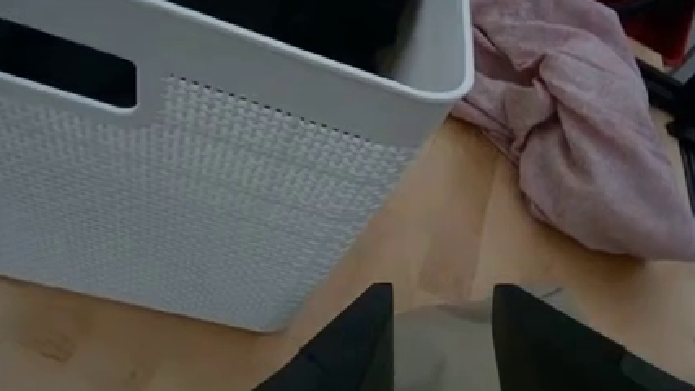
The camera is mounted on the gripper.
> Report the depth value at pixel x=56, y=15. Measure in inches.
I'd say 6.4 in.
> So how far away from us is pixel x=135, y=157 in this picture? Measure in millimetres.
Looks like 209 mm.
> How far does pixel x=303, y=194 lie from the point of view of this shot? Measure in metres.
The camera is 0.212 m from pixel x=303, y=194.
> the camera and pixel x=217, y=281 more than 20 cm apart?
yes
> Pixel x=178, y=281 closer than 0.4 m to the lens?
yes
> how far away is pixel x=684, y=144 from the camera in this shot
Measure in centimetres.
About 67.3 cm.
